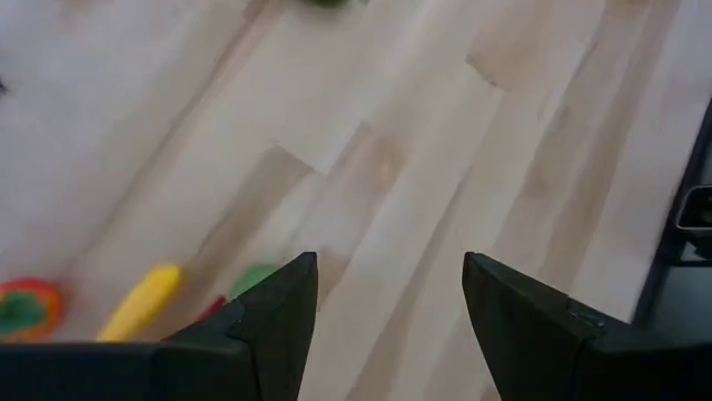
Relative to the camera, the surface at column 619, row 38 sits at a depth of 32.5 cm.
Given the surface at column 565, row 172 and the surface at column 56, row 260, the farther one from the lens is the surface at column 565, row 172.
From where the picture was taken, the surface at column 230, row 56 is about 24.2 cm away.
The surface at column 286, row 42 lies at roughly 25.2 cm from the camera.
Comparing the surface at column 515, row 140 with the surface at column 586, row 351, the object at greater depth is the surface at column 515, row 140.
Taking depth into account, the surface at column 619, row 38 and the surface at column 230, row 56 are 33.9 cm apart.
